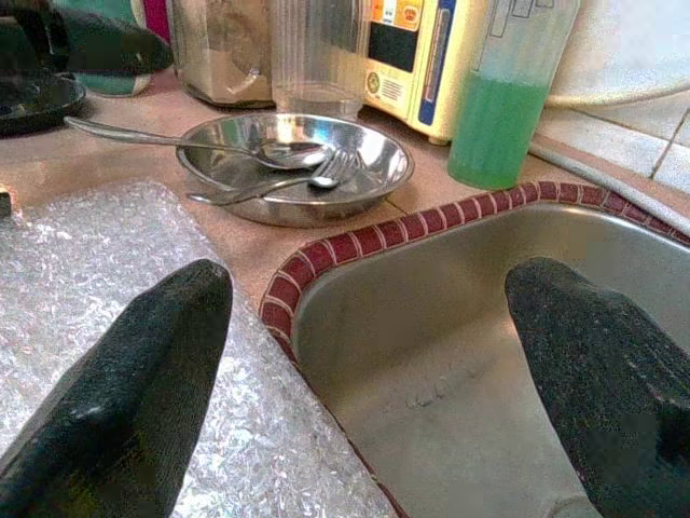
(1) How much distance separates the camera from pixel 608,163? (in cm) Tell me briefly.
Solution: From the viewpoint of this photo, pixel 608,163 is 41.8 cm away.
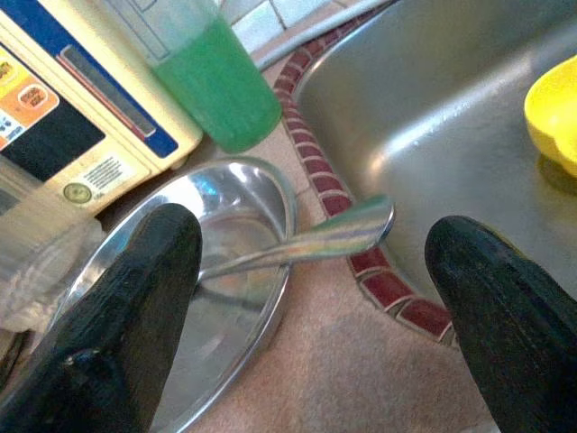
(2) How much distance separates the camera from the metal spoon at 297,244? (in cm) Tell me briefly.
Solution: From the viewpoint of this photo, the metal spoon at 297,244 is 15.0 cm away.
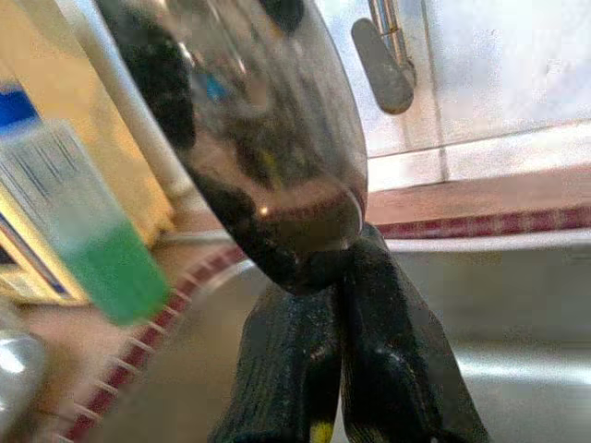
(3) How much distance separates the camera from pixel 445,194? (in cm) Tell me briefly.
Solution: From the viewpoint of this photo, pixel 445,194 is 33.3 cm away.
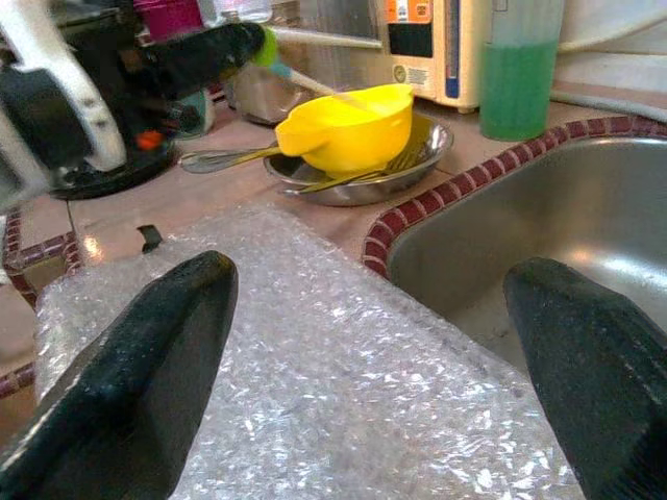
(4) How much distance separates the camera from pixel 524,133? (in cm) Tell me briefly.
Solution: From the viewpoint of this photo, pixel 524,133 is 37.9 cm away.
